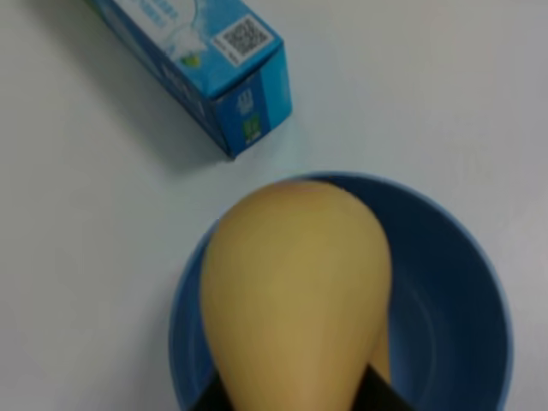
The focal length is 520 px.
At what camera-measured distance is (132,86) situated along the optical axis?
0.274m

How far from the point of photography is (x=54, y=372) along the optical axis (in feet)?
0.725

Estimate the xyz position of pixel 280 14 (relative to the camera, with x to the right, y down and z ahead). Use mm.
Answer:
(4, -101, 282)

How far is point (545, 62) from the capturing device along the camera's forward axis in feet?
0.813

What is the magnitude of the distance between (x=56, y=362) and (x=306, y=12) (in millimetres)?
208

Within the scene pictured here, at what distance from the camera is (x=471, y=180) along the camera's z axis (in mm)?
228

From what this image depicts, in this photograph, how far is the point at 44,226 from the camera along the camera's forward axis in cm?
25.1

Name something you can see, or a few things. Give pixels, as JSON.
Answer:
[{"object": "fruit", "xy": [295, 287]}]

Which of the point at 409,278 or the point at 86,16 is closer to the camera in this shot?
the point at 409,278

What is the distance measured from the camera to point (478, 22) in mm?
260

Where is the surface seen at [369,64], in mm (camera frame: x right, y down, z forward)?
(48, -68, 259)

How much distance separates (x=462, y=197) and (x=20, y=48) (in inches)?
9.72

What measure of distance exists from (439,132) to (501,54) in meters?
0.052

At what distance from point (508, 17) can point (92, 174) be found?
0.719 ft

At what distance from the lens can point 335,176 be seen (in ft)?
0.637

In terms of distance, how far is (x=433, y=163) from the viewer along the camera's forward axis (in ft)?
0.769
